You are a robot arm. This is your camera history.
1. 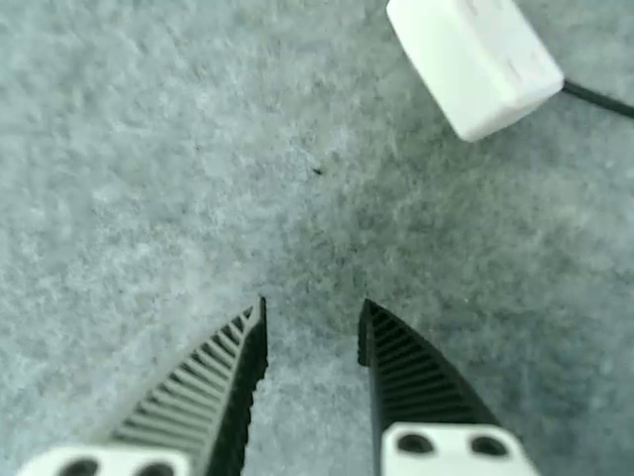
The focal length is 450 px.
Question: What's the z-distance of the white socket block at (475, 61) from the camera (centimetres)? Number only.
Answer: 11.7

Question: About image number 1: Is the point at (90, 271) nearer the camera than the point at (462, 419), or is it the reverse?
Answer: point at (462, 419)

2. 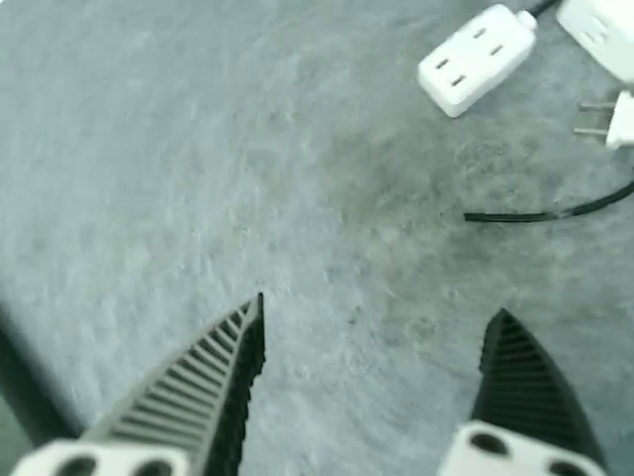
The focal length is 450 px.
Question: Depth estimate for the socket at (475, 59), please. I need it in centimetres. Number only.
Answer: 21.1

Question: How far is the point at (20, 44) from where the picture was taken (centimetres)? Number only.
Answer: 33.7

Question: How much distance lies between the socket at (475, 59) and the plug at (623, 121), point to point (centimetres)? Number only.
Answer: 6.9

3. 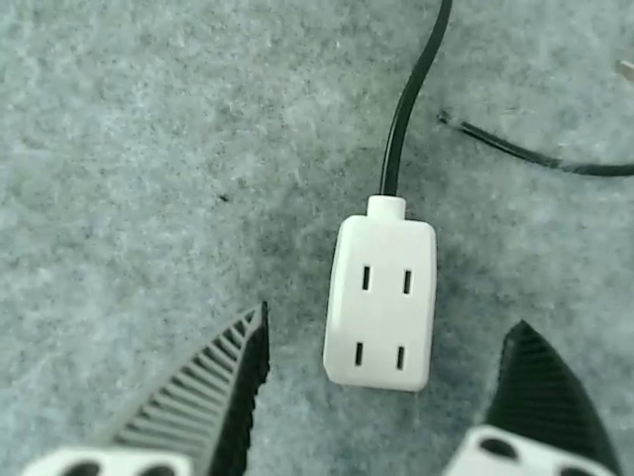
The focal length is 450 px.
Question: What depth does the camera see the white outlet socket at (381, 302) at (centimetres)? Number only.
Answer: 12.2

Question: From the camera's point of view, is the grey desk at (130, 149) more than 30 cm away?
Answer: no

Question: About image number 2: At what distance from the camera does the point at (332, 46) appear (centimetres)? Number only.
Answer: 25.6

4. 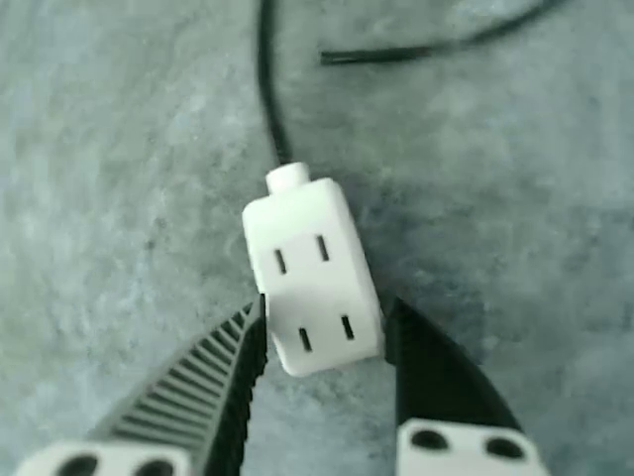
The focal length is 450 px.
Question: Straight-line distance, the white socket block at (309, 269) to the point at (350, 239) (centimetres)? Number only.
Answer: 1.3

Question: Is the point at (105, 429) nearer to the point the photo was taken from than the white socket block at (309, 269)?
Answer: yes

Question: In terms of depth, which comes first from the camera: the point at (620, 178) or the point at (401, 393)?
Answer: point at (401, 393)

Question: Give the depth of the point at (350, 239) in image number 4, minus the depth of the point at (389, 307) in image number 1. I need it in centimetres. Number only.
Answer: -2.9

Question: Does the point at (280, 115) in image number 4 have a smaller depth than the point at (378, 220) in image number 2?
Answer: yes

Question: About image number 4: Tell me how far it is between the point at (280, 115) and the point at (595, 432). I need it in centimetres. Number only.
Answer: 13.0

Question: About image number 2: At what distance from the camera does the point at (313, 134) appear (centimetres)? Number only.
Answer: 25.2

